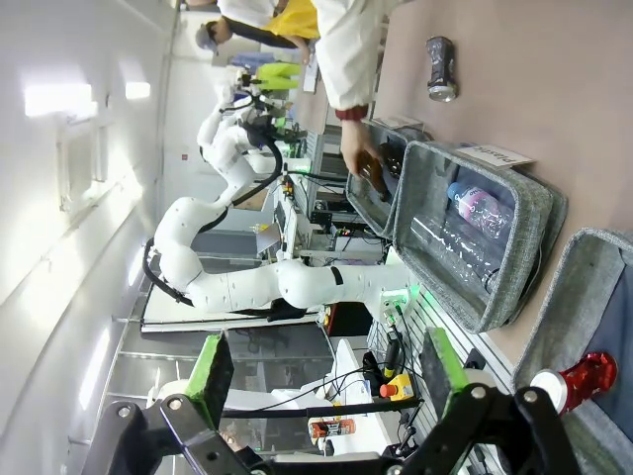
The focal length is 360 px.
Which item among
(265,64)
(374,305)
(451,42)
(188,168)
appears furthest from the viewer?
(188,168)

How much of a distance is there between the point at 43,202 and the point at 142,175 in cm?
241.2

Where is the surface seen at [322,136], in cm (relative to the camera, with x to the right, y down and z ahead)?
(3.6, -67.5, 216.9)

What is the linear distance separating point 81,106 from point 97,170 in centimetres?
67.4

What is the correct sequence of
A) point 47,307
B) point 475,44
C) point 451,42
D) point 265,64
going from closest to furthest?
point 475,44
point 451,42
point 47,307
point 265,64

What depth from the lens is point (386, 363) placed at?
43.22 inches

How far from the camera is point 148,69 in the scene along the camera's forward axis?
13.474 feet

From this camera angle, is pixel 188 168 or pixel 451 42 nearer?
pixel 451 42

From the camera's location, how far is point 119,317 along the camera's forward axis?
3.41 meters

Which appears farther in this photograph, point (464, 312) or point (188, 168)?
point (188, 168)

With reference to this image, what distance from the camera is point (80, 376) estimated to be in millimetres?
2374

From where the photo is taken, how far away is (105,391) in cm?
270.6

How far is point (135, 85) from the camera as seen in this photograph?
3705mm

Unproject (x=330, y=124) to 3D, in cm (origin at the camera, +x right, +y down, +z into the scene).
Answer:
(9.8, -86.3, 248.2)

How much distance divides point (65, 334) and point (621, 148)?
3.12 meters

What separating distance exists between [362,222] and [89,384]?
2.64m

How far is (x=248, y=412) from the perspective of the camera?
0.67 meters

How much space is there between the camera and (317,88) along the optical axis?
7.316 feet

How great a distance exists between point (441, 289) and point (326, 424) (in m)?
0.86

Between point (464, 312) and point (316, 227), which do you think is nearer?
point (464, 312)

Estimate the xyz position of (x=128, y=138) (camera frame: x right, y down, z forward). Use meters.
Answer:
(-2.186, -1.233, 3.643)

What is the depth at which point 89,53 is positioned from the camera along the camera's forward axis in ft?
7.92

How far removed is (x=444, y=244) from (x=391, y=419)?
0.64 metres
